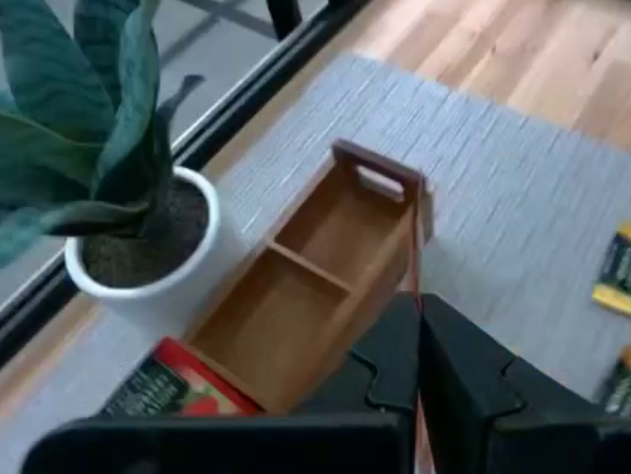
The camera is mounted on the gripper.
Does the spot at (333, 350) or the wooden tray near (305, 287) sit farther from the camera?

That would be the wooden tray near (305, 287).

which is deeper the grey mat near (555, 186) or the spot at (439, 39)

That would be the spot at (439, 39).

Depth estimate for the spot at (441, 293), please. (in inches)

About 12.6 inches.

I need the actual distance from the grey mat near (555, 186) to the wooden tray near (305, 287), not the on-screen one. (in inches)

Looks like 7.8 inches.

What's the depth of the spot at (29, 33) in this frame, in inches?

The depth is 8.6 inches.

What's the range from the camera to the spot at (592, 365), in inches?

10.8 inches, roughly.

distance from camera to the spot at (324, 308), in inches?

It's 12.4 inches away.

